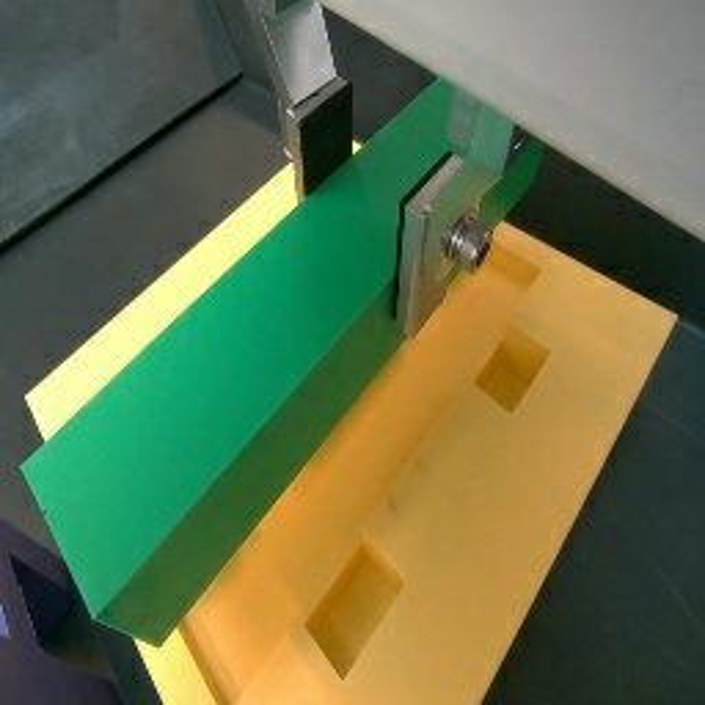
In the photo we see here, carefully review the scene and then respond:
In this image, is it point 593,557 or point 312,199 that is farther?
point 593,557

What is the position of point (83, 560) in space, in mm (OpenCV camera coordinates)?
(-63, 38, 102)

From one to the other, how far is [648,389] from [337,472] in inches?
7.08

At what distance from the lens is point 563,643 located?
7.30 inches

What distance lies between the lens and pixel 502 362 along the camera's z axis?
0.22 metres

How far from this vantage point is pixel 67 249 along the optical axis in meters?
0.38

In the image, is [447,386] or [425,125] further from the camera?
[447,386]

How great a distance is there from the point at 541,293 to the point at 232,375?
0.515ft

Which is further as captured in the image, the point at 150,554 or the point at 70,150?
the point at 70,150

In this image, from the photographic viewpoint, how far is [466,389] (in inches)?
7.45

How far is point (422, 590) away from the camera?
152 millimetres

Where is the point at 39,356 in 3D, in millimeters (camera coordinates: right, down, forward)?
(-229, 3, 320)

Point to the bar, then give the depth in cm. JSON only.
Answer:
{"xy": [238, 400], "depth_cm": 12.0}

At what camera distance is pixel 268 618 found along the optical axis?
165 mm

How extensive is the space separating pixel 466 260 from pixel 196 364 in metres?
0.08

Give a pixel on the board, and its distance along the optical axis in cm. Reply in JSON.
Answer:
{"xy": [524, 483], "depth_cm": 16.5}

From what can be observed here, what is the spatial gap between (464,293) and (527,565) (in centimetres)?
11.4

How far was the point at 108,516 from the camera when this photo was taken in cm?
10.6

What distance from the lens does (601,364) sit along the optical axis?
186mm
